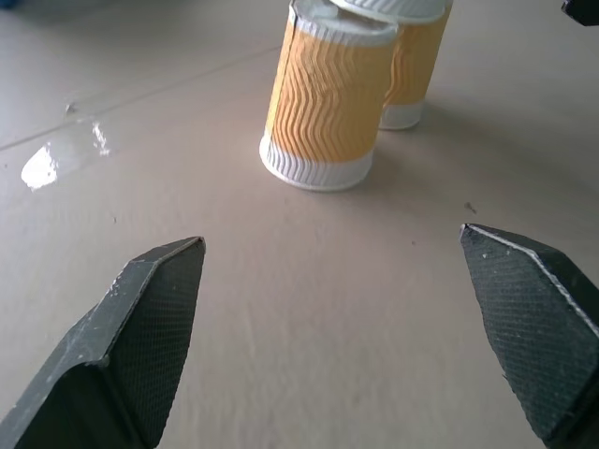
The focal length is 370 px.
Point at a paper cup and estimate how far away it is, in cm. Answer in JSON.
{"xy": [331, 81], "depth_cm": 17.5}
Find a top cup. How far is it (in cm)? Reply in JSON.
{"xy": [413, 14], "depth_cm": 19.8}
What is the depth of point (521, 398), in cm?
7.6
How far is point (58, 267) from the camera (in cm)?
15.6
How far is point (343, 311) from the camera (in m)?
0.164
